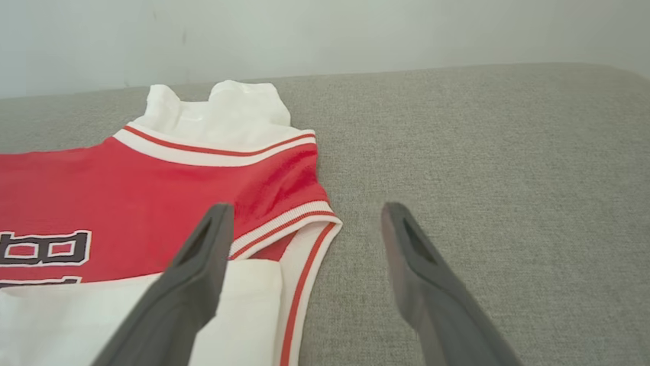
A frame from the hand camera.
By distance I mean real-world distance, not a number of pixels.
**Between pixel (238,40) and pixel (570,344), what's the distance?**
50.6 cm.

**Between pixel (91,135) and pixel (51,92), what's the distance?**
39.6 cm.

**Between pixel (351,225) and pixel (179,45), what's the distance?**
45.2 cm.

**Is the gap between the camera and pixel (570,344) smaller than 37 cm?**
Yes.

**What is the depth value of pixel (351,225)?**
21.0 cm.

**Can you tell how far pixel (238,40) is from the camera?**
52.2 cm.

